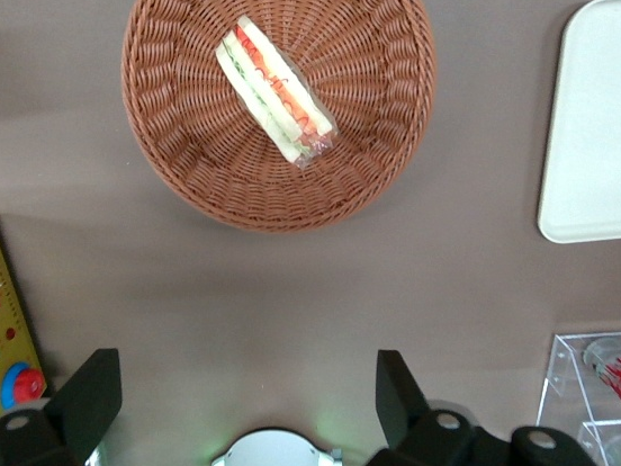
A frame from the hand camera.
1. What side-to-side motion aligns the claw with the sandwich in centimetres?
0.5 cm right
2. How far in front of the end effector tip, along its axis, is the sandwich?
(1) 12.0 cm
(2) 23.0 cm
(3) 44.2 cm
2
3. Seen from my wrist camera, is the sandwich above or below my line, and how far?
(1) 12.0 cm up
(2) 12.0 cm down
1
